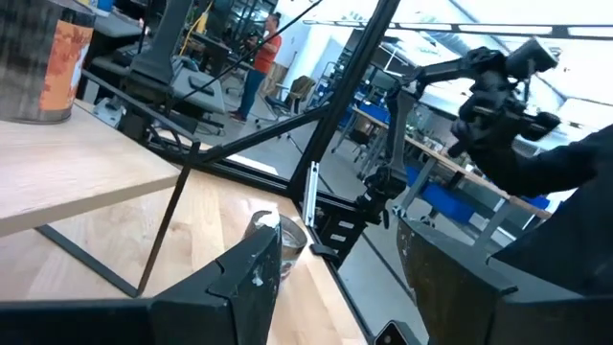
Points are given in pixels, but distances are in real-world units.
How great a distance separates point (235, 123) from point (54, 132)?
3947 millimetres

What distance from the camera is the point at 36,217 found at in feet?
0.52

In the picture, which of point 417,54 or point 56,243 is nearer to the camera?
point 56,243

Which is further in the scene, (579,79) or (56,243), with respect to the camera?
(579,79)

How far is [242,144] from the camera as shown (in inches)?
26.04

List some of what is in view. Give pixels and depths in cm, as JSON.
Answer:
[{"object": "silvery cup", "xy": [292, 250], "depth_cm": 37.1}]

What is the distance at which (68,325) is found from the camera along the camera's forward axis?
36mm

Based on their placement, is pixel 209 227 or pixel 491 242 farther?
pixel 491 242

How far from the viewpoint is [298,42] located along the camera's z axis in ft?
16.22

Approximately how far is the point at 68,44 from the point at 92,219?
0.780 feet

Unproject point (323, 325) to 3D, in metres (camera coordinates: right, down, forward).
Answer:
(0.019, 0.194, 0.401)

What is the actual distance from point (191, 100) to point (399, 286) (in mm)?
2213

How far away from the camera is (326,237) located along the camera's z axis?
32.48 inches

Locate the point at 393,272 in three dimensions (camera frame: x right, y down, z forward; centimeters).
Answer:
(71.9, 82.8, 264.2)

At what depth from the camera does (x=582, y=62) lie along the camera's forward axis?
3.84 m

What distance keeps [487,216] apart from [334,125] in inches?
139.06

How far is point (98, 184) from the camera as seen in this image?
0.20 m

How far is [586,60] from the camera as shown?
3797 millimetres
